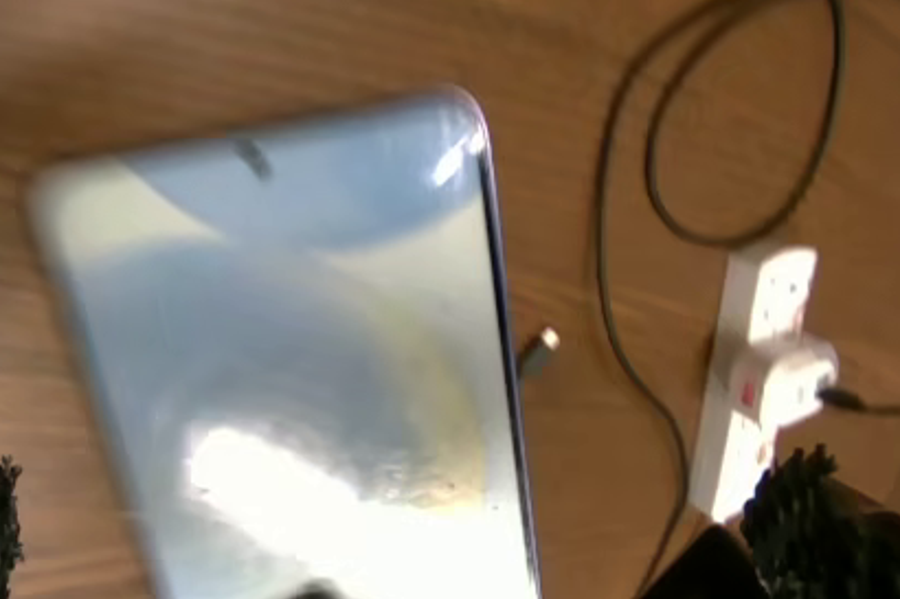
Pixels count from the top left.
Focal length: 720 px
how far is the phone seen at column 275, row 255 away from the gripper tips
~0.217 metres.
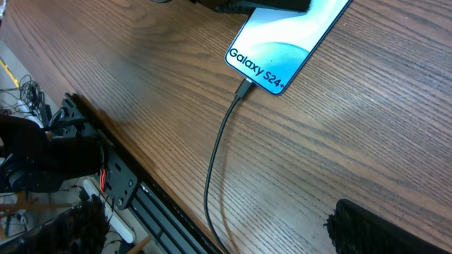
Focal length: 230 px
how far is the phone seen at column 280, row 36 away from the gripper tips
~0.210 metres.
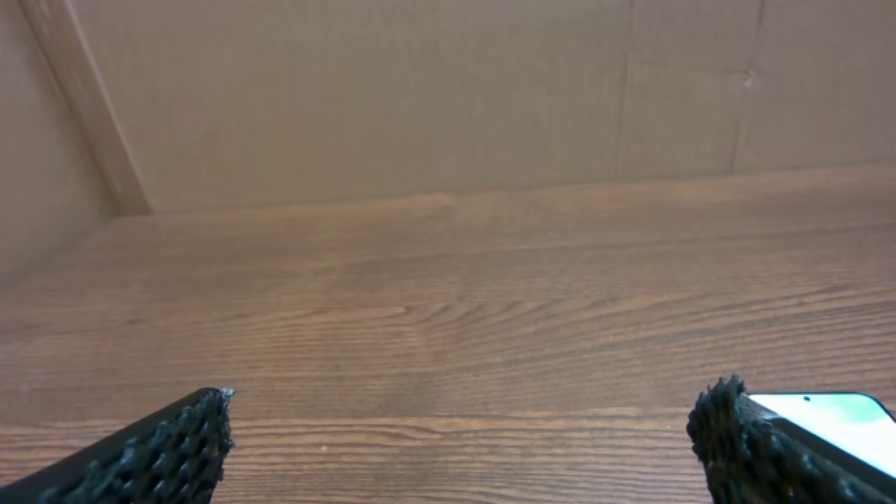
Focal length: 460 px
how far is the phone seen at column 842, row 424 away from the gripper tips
~0.285 metres.
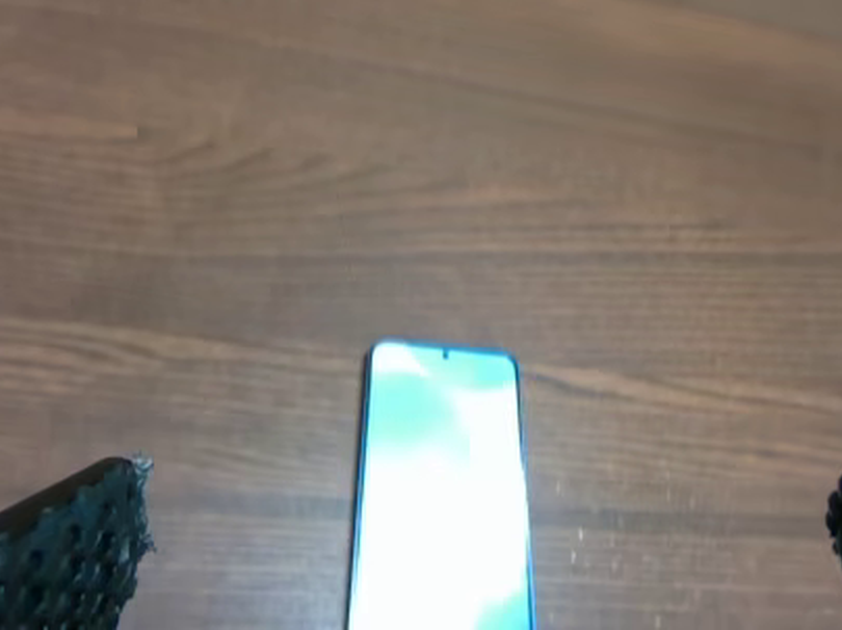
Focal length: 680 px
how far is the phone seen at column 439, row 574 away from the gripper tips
~0.213 metres.
